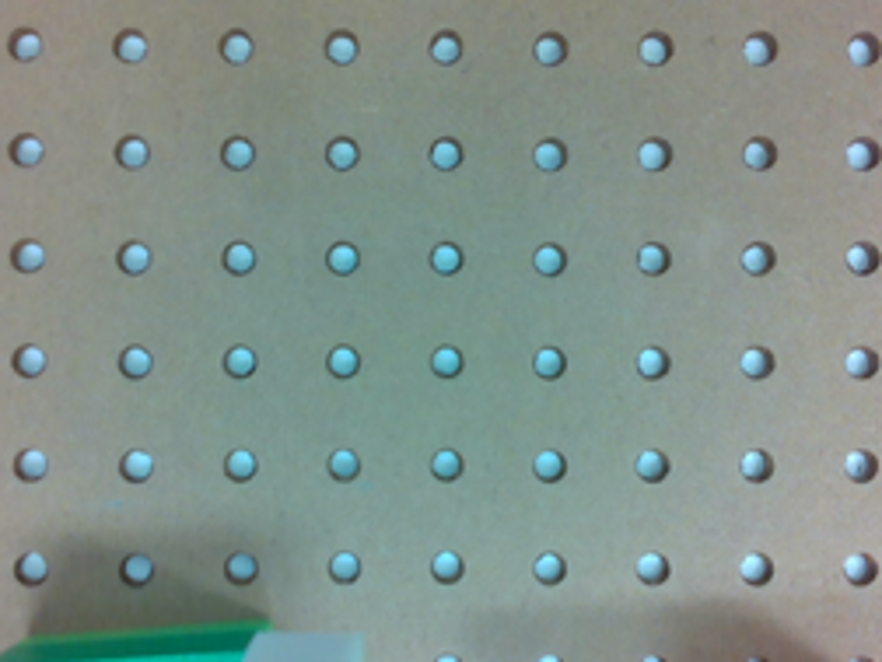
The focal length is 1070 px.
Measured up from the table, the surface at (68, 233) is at 0.0 cm.
